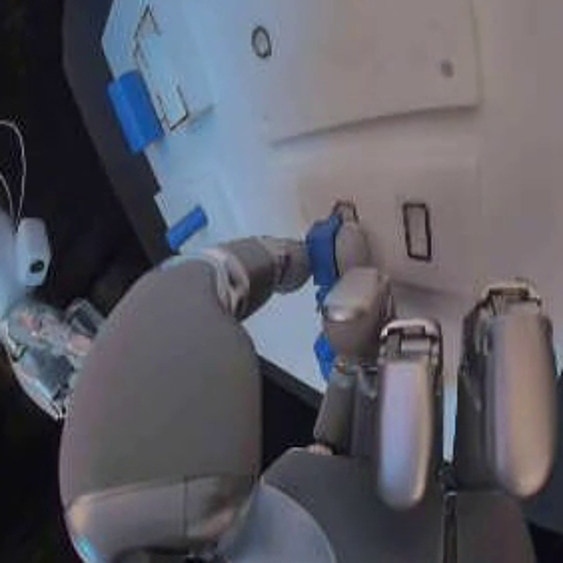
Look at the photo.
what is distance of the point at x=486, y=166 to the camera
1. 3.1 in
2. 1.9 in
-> 1.
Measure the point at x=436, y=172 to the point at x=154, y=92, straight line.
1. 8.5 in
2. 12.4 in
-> 1.
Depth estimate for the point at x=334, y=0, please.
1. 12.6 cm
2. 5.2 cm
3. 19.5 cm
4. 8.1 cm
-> 4.
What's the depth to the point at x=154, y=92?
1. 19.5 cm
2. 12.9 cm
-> 1.
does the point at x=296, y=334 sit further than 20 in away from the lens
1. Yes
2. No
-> 2.
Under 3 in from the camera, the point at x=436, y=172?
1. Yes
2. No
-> 2.
